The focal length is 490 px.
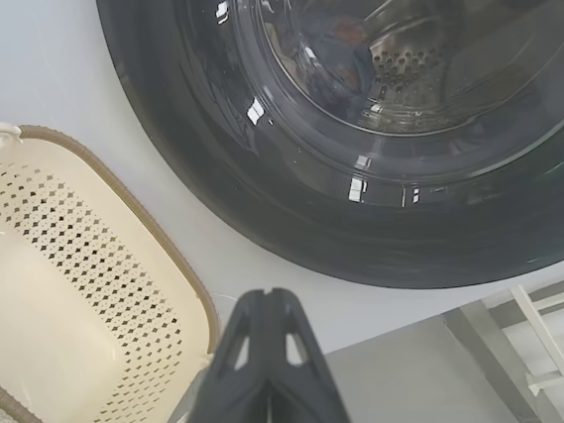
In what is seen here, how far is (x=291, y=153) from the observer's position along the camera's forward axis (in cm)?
41.2

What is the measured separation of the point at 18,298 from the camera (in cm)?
48.0

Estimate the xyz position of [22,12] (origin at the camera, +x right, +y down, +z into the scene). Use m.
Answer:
(-0.220, -0.169, 0.401)

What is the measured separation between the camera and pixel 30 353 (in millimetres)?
460

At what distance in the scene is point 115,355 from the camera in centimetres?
52.0

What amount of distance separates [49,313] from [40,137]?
19.1cm

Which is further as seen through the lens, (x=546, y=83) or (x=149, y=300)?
(x=149, y=300)

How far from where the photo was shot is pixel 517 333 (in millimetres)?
1561

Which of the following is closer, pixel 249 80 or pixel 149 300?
pixel 249 80

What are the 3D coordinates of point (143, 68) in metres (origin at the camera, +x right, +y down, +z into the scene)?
(-0.107, -0.110, 0.372)

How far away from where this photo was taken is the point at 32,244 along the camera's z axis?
1.647 ft

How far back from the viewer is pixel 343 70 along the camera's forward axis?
1.395ft

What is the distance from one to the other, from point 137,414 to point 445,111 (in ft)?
1.269

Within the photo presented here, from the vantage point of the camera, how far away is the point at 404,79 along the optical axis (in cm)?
42.0

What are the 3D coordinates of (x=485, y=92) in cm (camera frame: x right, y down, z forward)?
(17.0, -9.9, 39.8)

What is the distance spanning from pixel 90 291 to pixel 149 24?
0.993 feet

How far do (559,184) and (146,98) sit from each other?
0.330m

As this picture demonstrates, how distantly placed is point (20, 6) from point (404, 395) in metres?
1.007

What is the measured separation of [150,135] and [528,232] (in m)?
0.322

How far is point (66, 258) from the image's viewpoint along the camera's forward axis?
1.671ft

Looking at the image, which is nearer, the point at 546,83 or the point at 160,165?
the point at 546,83
